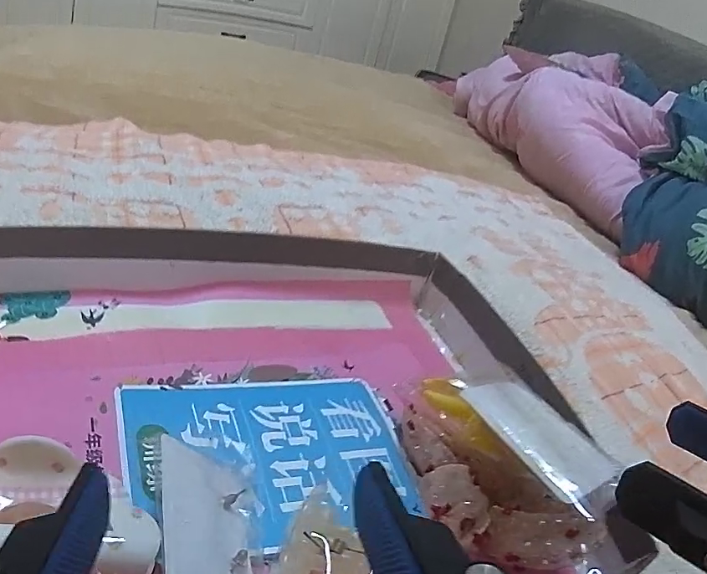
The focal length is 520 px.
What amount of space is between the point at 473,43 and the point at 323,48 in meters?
0.81

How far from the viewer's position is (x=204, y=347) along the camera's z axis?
235 mm

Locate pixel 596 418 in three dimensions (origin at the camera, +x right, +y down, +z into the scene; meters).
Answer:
(0.162, 0.077, 0.301)

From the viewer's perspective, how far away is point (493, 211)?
1.954ft

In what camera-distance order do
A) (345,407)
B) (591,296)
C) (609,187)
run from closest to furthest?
(345,407) < (591,296) < (609,187)

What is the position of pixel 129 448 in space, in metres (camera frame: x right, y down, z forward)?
(-0.082, 0.060, 0.172)

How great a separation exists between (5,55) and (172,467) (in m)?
0.93

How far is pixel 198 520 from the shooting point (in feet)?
0.47

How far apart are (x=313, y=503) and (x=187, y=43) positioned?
49.88 inches

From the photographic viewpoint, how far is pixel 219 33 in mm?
2261

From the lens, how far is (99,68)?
702mm

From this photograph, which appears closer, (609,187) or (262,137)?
(262,137)

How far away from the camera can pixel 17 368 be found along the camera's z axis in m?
0.18

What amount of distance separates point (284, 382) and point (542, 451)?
0.12 m

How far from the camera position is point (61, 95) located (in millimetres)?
522

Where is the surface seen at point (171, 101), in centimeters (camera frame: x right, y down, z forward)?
(-21.8, -24.2, 59.8)

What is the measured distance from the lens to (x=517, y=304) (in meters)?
0.38

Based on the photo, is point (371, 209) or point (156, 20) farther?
point (156, 20)

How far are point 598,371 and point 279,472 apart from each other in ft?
0.89

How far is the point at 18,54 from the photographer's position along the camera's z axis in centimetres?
73.3

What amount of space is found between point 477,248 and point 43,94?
519 millimetres

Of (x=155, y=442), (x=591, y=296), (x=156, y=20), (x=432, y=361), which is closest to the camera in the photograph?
(x=155, y=442)

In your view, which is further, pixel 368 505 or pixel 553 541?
pixel 553 541
